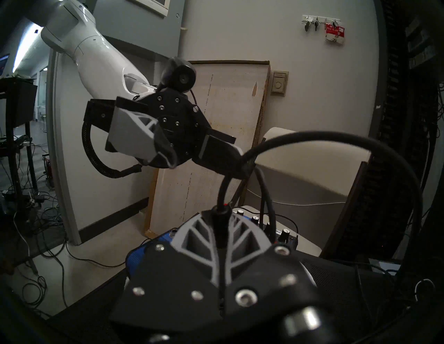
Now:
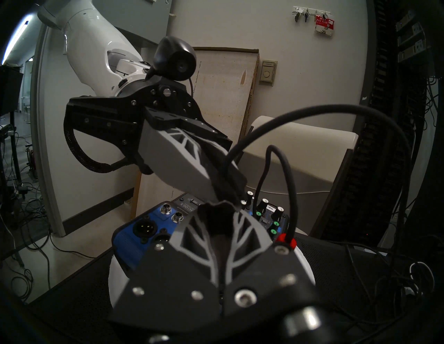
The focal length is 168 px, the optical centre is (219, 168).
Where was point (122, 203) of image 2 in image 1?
[137, 212]
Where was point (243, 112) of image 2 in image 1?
[254, 124]
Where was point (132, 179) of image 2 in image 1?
[147, 189]
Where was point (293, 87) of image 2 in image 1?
[305, 97]
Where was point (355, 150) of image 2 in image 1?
[370, 162]
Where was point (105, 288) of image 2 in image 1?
hidden
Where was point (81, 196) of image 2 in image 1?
[98, 206]
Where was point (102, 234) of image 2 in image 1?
[117, 242]
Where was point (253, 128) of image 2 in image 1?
[265, 139]
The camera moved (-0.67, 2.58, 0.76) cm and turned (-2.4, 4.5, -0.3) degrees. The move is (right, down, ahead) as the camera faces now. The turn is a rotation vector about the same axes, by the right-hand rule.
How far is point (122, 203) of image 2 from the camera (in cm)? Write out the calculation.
Match in image 1: (137, 212)
Lens distortion: too large to triangulate
Depth ≈ 135.5 cm
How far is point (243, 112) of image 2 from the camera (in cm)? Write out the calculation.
Match in image 1: (254, 124)
Lens distortion: small
Without the rotation = (254, 124) rotated by (2.4, -4.5, 0.3) degrees = (241, 117)
Shift in y = 117 - 112 = 5 px, too small to triangulate
Depth ≈ 93.5 cm
